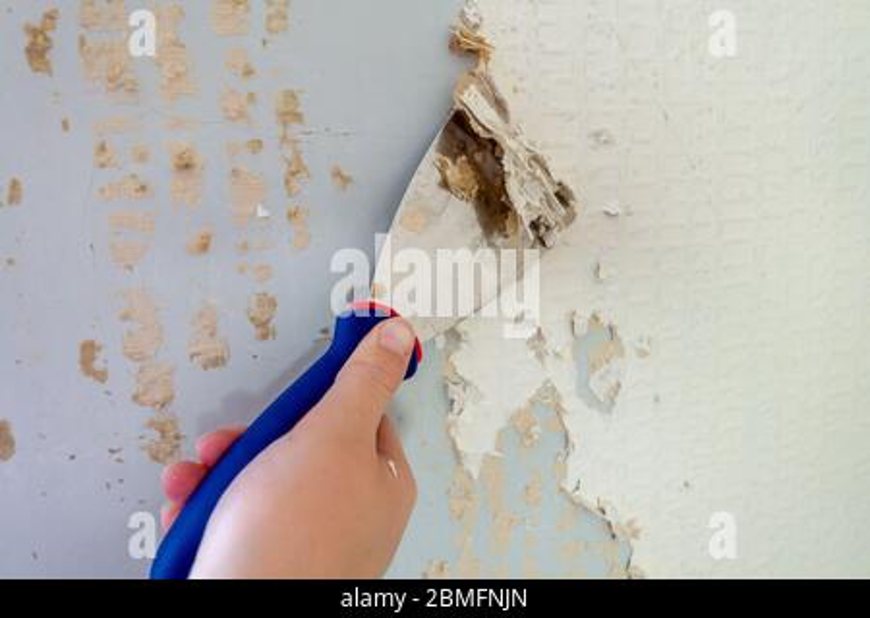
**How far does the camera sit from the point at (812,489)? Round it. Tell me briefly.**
I'd say 0.43 m.

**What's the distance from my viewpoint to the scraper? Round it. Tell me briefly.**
That's 0.37 m.

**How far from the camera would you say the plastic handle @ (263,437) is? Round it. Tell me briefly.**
Around 0.34 m.

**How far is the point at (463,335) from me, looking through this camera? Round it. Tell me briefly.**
It's about 0.38 m away.

